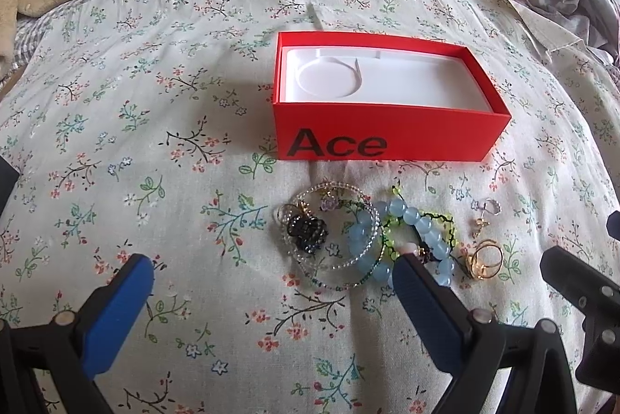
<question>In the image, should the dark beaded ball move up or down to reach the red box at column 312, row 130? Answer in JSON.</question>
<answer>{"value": "up"}</answer>
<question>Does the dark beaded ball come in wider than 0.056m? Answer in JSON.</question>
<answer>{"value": false}</answer>
